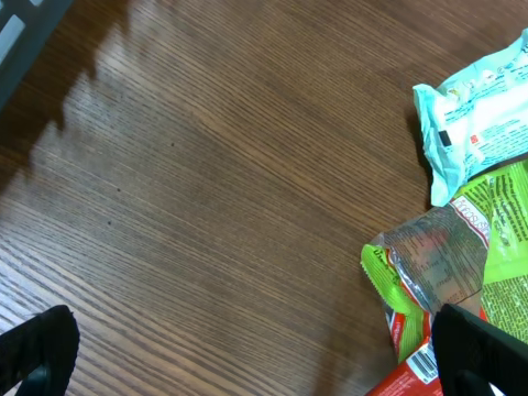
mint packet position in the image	(494, 116)
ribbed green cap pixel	ribbed green cap not found
